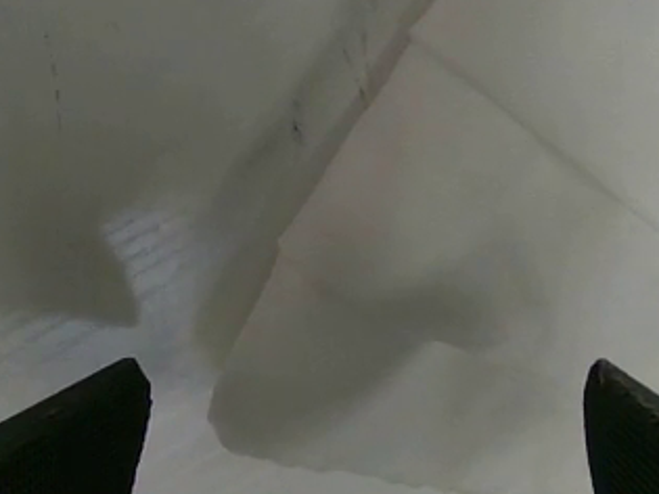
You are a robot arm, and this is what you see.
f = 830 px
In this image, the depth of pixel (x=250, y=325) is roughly 169 mm.
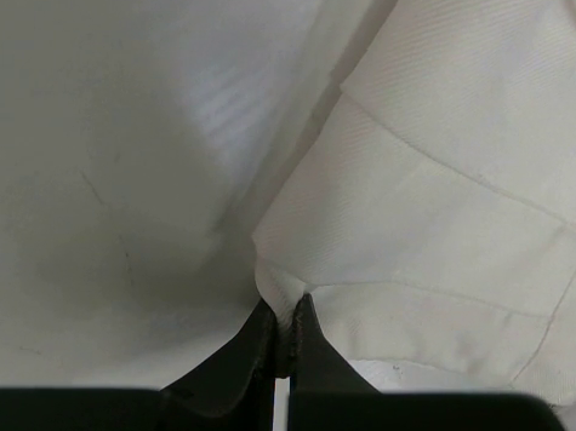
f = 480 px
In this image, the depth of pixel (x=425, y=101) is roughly 123 mm.
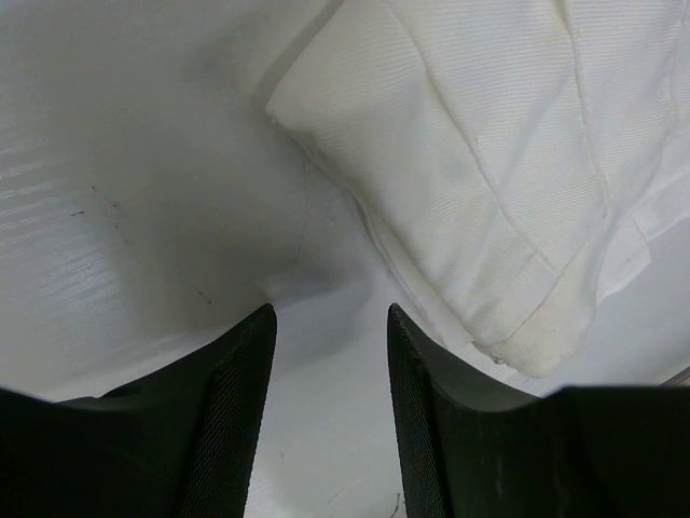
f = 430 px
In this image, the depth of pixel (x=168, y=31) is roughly 95 mm.
